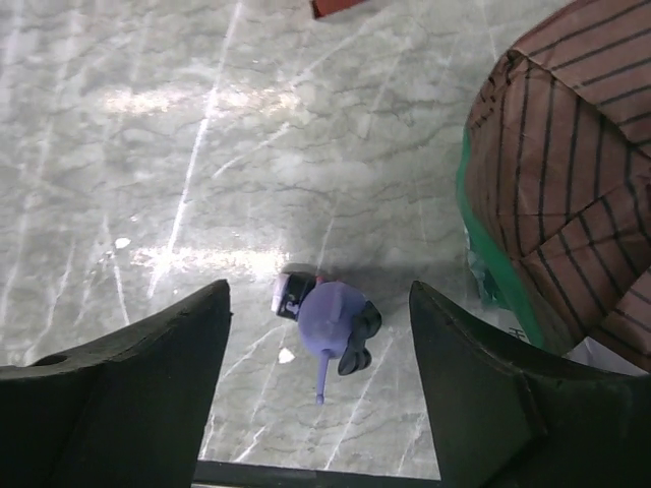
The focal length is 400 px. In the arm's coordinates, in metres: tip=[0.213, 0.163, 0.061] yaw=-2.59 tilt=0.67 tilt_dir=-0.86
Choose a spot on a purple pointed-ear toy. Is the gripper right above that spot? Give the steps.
Purple pointed-ear toy: pixel (327, 309)
Where the gripper would land: (337, 256)
Offset right in the picture ≈ 0.001 m
Offset up in the picture ≈ -0.014 m
Picture right, in the arm's axes = (cos(yaw), sin(yaw)) = (cos(-2.59), sin(-2.59)) = (-0.852, -0.524)
Picture up, in the arm's axes = (-sin(yaw), cos(yaw)) = (0.524, -0.852)
Move = offset right × picture right + offset up × picture up = 0.001 × (-0.852, -0.524) + (-0.014) × (0.524, -0.852) = (-0.008, 0.011) m
New position = tip + move = (0.213, 0.163) + (-0.008, 0.011) = (0.205, 0.174) m
Length of the move = √((-0.008)² + 0.011²) = 0.014 m
Lined up (within 0.02 m)? 0.014 < 0.02, so yes
